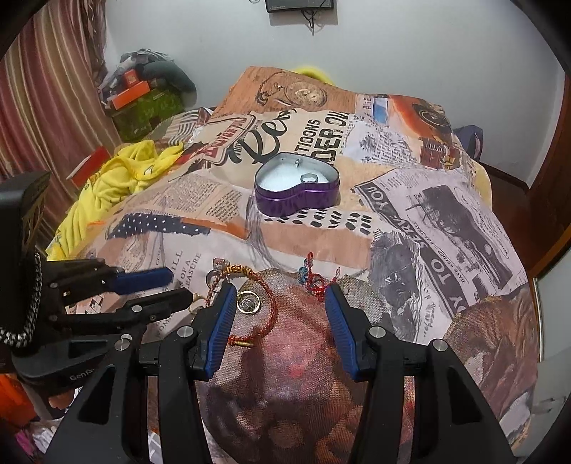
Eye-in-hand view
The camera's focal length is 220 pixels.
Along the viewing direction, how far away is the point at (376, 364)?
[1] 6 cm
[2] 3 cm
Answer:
[1]
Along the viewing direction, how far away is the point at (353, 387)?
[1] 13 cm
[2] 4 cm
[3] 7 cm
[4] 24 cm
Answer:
[1]
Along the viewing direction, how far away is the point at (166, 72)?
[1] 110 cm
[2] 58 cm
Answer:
[1]
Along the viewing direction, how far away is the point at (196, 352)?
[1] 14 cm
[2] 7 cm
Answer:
[2]
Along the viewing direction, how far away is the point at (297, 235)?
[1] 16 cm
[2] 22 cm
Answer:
[2]
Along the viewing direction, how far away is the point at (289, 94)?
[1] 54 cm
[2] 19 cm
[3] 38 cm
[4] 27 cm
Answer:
[1]
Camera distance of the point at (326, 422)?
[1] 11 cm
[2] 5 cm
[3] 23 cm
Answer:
[1]
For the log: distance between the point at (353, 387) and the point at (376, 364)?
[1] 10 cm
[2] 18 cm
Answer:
[1]
